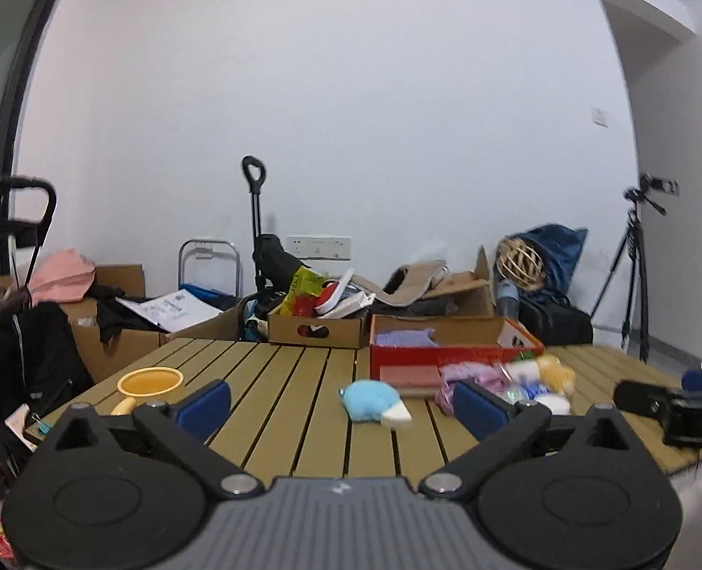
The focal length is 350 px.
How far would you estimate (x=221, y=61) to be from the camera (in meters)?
1.308

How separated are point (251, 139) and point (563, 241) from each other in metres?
1.314

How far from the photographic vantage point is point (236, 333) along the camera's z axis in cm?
113.0

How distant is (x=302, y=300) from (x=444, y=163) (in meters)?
0.878

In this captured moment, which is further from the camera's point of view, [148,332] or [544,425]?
[148,332]

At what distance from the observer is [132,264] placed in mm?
1455

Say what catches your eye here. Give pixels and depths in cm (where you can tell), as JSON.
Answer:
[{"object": "red cardboard box", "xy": [453, 353], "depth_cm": 58.6}, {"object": "yellow cup", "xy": [149, 385]}, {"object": "purple cloth", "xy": [404, 337]}, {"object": "slatted wooden table", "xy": [298, 406], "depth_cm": 51.4}]

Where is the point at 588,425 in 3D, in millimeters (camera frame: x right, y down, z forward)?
(65, 37, 72)

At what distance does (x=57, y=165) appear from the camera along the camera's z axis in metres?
1.414

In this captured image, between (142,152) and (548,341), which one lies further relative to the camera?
(142,152)

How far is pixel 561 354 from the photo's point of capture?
0.720m

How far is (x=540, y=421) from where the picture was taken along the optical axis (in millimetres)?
80

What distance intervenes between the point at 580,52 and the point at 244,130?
66.61 inches

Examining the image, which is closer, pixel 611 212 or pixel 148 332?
pixel 148 332

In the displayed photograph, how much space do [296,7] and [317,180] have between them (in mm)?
911

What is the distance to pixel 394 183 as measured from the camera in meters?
1.335

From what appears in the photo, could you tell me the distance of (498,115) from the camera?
1258mm

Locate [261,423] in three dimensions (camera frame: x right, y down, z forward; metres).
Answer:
(-0.127, 0.196, 0.457)
